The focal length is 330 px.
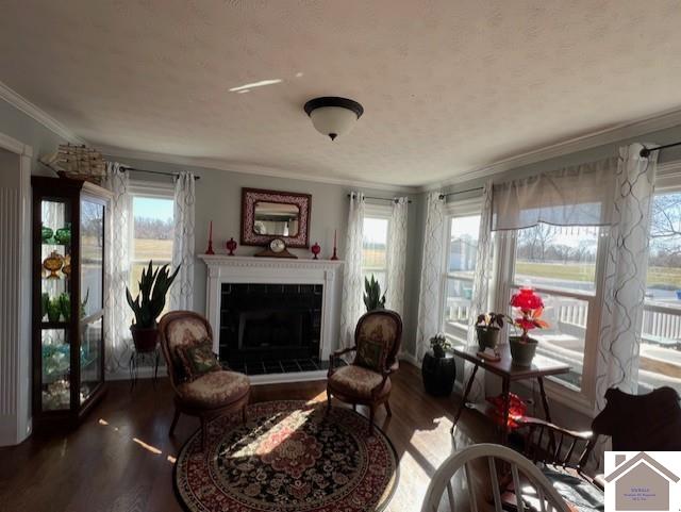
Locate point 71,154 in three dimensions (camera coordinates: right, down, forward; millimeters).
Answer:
(-2068, -778, 2508)

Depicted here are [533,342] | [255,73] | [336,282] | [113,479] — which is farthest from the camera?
[336,282]

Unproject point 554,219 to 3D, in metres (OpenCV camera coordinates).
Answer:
(1.75, -0.29, 2.66)

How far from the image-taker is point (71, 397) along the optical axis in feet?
8.61

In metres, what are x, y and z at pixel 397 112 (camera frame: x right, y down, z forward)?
(0.37, -0.94, 2.13)

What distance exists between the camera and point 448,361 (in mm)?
3518

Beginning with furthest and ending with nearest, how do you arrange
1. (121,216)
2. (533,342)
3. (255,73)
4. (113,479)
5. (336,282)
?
(336,282)
(121,216)
(533,342)
(113,479)
(255,73)

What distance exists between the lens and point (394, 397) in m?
3.47

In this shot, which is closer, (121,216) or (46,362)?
(46,362)

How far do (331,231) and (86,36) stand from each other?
3.08 meters

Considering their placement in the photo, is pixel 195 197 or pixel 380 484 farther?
pixel 195 197

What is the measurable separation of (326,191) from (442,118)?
2.21 meters

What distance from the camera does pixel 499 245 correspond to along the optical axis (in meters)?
3.23

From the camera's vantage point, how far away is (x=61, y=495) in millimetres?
1922

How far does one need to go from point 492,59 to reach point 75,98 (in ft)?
8.38

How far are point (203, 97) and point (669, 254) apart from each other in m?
3.11

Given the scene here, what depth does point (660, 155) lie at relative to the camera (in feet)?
6.84

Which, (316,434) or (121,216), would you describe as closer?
(316,434)

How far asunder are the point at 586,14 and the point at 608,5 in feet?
0.20

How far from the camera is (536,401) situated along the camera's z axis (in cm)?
280

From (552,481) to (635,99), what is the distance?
209cm

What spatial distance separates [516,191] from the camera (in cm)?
299

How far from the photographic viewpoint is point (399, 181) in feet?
13.9
